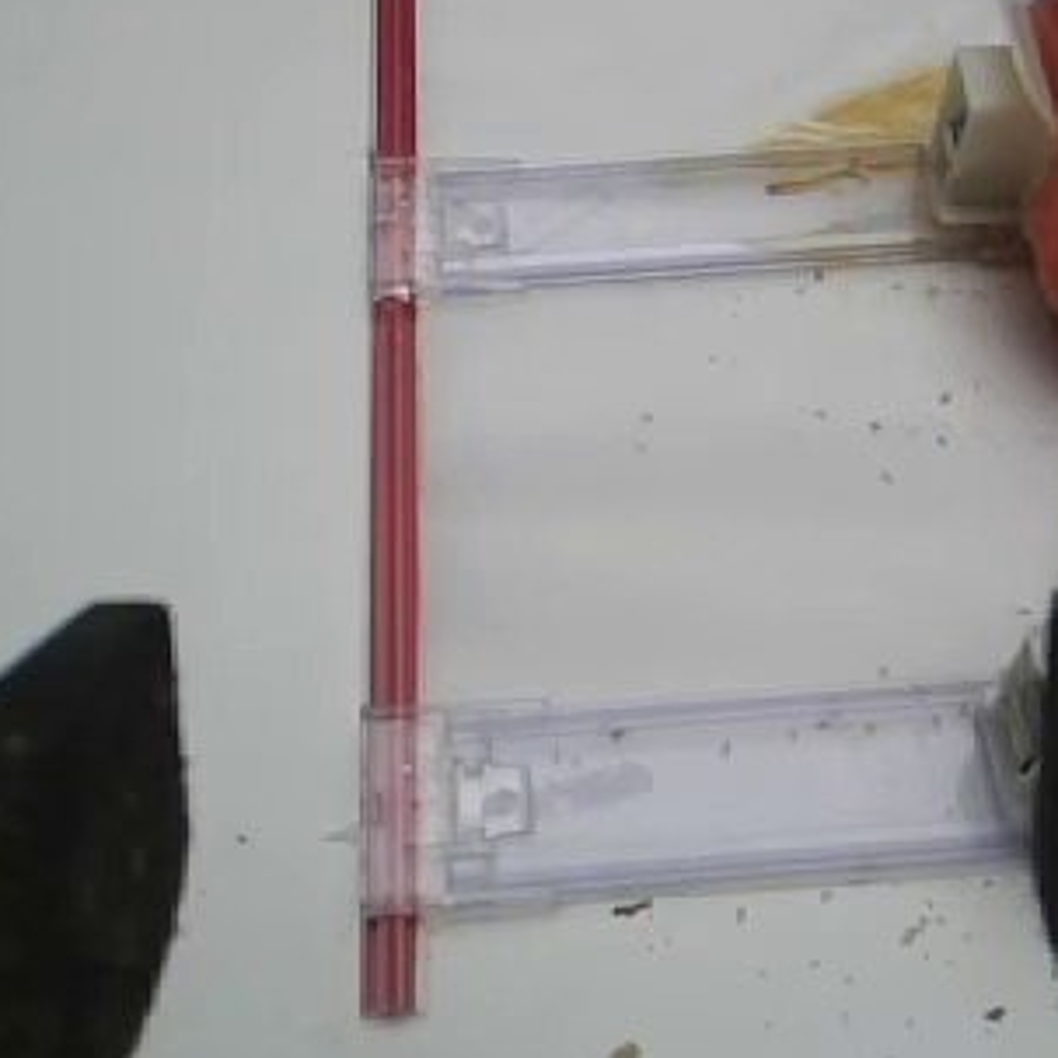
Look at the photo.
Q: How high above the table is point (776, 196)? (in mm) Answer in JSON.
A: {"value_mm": 0}
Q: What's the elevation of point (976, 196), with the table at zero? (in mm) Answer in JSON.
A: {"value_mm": 16}
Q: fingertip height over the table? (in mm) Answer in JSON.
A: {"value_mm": 212}
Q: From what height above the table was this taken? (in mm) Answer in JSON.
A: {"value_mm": 329}
